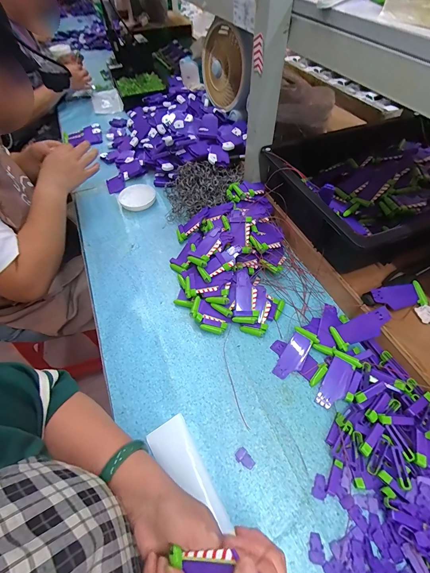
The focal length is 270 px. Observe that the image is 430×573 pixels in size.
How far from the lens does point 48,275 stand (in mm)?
559

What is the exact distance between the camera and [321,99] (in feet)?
2.077

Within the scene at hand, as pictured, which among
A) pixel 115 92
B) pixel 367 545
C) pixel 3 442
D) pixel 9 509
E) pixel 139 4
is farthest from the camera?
pixel 139 4

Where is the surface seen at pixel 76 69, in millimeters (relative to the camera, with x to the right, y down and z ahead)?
(-507, -792, 991)

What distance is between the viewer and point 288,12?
39.7cm

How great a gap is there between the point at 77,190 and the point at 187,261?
43.4cm

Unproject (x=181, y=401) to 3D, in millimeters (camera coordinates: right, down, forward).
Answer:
(-52, 176, 416)

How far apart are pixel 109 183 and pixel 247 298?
53.9 centimetres

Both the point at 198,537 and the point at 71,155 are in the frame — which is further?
the point at 71,155

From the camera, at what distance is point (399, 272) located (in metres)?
0.464

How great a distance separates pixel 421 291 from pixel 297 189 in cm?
26.2

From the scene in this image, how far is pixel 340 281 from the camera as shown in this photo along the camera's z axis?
0.475m

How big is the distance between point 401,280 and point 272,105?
0.380m

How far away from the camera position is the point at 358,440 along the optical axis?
361 mm

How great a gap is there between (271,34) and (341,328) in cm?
47.0

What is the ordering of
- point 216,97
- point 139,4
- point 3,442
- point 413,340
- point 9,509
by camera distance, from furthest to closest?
point 139,4 → point 216,97 → point 413,340 → point 3,442 → point 9,509

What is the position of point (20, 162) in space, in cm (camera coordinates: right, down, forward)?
(-52.8, -33.6, 73.5)

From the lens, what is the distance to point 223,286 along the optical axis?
48.8 cm

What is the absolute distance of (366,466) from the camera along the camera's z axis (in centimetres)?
34.9

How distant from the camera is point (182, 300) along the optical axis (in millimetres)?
514

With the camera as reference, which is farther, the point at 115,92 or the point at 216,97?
the point at 115,92

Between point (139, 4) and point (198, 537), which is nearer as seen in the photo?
point (198, 537)

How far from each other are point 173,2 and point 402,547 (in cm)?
244.9
